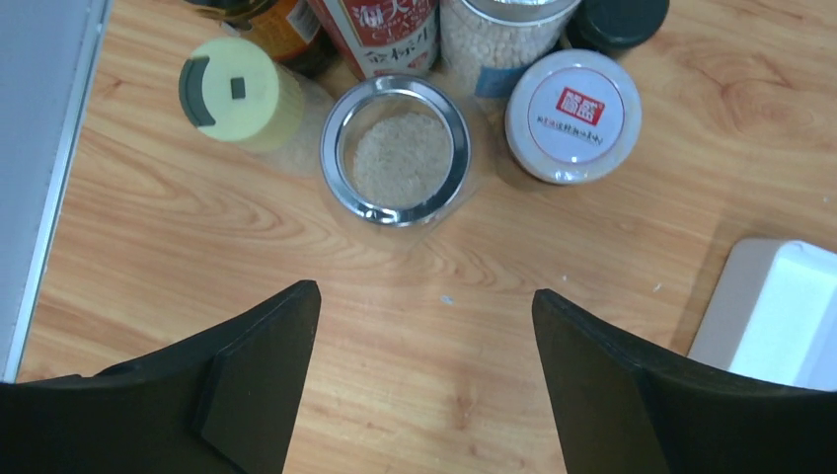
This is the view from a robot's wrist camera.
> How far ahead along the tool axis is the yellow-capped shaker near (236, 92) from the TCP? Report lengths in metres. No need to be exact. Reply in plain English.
The along-axis distance from the fingertips to the yellow-capped shaker near (236, 92) works out to 0.09 m.
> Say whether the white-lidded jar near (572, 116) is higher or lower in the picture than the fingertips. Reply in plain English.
In the picture, the white-lidded jar near (572, 116) appears higher than the fingertips.
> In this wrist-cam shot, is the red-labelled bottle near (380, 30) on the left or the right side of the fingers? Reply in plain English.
In this image, the red-labelled bottle near (380, 30) sits on the gripper's left.
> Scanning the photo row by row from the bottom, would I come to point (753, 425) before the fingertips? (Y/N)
Y.
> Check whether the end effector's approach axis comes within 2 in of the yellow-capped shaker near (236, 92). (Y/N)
N
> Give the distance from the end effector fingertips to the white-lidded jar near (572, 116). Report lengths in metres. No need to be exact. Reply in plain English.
The separation between the fingertips and the white-lidded jar near (572, 116) measures 0.11 m.
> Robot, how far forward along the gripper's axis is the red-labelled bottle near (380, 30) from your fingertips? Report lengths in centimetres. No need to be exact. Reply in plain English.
Along the tool axis, the red-labelled bottle near (380, 30) sits beyond the tool tip by 11 cm.
